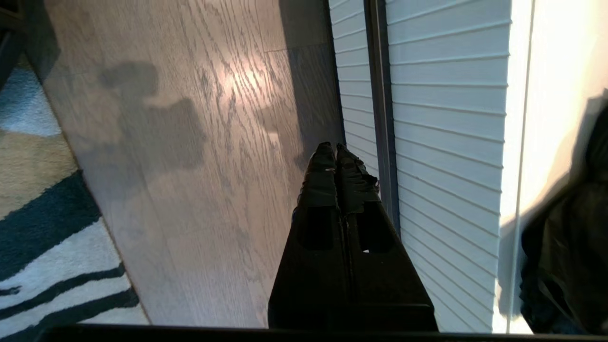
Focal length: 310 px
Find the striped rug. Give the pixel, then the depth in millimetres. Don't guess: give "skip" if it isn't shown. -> (42, 238), 521 mm
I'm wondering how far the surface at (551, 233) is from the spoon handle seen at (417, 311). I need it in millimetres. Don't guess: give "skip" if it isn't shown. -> skip
